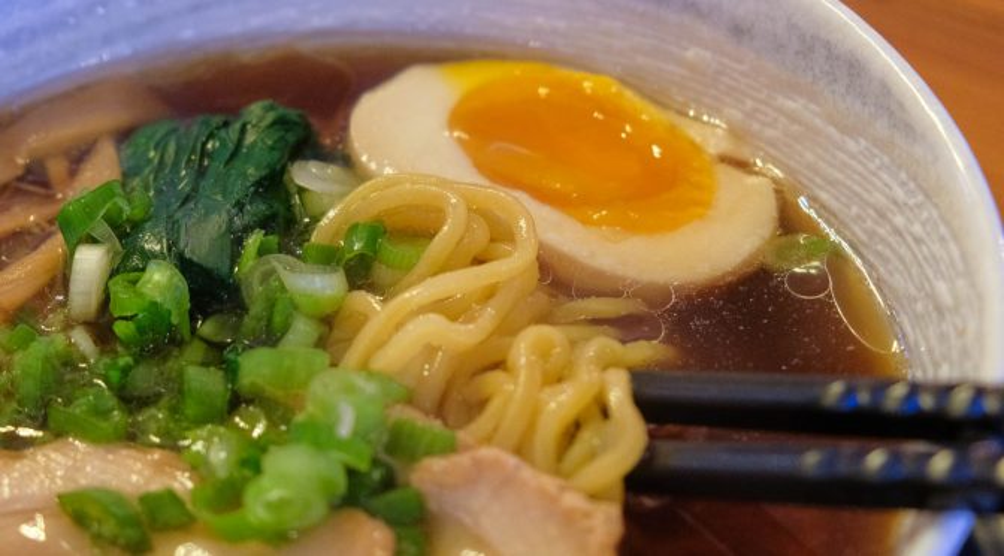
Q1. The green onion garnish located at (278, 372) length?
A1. 10 mm

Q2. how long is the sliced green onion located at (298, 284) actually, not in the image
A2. 12 mm

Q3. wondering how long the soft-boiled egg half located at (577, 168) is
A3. 58 mm

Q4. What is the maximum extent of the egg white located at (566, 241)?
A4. 57 mm

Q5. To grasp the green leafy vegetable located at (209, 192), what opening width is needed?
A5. 29 mm

